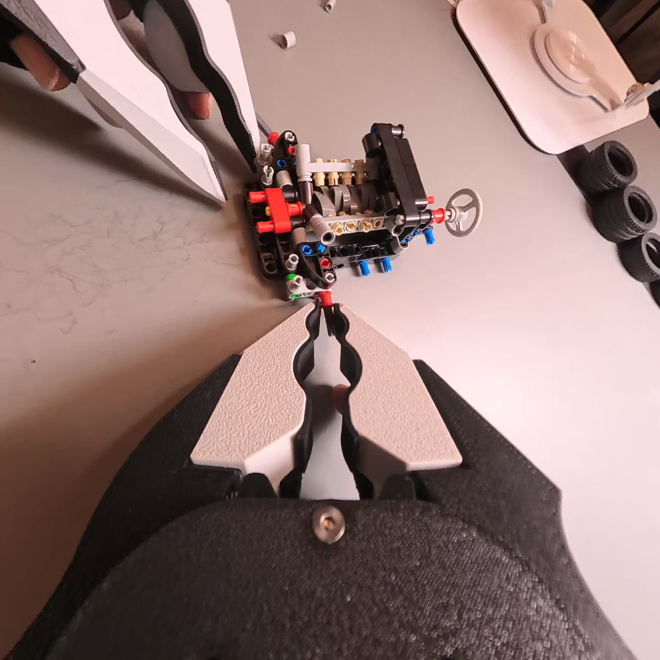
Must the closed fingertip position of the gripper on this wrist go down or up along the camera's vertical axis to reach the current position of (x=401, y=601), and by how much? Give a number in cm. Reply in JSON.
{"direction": "down", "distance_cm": 5.5}

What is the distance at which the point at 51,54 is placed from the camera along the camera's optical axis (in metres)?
0.092

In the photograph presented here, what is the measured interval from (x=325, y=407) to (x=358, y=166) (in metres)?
0.129

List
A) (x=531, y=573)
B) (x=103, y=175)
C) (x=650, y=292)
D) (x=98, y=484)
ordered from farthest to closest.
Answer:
(x=650, y=292)
(x=103, y=175)
(x=98, y=484)
(x=531, y=573)

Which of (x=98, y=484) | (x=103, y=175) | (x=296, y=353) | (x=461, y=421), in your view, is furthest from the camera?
(x=103, y=175)

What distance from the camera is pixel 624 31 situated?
5.470ft

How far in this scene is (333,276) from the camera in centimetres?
14.5

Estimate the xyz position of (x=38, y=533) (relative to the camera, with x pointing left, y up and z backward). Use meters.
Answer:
(0.115, -0.080, -0.109)

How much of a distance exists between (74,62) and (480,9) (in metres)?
0.353

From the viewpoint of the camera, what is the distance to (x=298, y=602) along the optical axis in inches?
1.61

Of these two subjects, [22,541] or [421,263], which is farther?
[421,263]

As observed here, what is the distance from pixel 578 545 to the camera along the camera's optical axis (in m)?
0.176

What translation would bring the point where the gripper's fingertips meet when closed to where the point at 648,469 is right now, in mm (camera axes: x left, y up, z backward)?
(-238, -119, -54)

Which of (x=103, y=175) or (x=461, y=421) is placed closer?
(x=461, y=421)

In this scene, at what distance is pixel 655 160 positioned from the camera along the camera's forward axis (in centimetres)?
30.3

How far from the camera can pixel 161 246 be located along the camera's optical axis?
14.4cm

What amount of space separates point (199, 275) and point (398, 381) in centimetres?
11.7

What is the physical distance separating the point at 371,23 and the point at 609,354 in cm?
32.6

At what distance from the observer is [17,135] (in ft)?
0.444

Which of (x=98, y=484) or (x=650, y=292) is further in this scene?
(x=650, y=292)

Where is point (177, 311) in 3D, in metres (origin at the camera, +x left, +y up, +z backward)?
(0.077, 0.009, -0.140)

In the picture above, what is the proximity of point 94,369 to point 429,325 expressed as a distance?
7.10 inches

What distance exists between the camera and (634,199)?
0.243 metres

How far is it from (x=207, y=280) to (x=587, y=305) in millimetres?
286

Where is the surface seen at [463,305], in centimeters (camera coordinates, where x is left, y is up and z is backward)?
(-9.2, 1.7, -19.1)

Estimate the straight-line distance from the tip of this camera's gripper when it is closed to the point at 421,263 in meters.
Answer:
0.078

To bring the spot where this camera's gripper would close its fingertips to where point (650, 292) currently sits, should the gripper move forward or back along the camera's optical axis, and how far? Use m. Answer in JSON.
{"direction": "forward", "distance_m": 0.099}
